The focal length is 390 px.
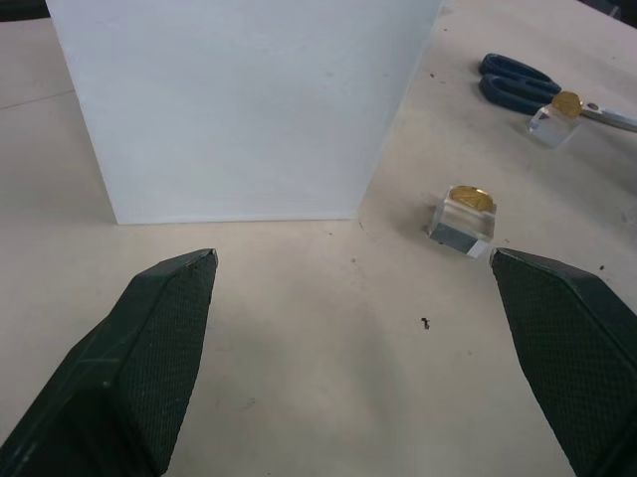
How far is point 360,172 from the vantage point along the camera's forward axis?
7.52 inches

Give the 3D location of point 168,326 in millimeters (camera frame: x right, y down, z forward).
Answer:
(-27, 16, 71)

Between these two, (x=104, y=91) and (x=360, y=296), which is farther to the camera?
(x=360, y=296)

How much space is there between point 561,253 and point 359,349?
148 mm

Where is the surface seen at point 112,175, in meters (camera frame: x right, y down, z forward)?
(-0.086, -0.027, 0.163)

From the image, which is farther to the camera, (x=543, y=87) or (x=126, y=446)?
(x=543, y=87)

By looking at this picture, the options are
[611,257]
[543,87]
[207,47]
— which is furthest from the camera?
[543,87]

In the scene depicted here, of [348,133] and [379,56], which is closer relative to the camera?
[379,56]

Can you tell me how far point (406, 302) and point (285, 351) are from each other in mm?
63

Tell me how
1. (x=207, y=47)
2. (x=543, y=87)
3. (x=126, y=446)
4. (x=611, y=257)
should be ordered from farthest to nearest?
(x=543, y=87) > (x=611, y=257) > (x=207, y=47) > (x=126, y=446)

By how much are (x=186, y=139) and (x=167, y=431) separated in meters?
0.117

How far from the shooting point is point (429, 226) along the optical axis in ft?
0.726

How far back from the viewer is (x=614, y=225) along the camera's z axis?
0.848ft

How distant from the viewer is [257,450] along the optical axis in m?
0.130

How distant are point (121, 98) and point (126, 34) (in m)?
0.024

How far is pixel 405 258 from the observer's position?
0.202 m

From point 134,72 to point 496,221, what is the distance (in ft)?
0.671

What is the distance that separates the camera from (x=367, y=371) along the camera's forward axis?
0.521ft

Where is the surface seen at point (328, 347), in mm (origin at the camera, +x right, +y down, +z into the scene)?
(4, 45, 162)

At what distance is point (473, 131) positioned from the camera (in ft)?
0.972

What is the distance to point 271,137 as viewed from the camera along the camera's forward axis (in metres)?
0.164

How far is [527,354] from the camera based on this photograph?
85mm

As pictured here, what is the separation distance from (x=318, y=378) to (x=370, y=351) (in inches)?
1.02
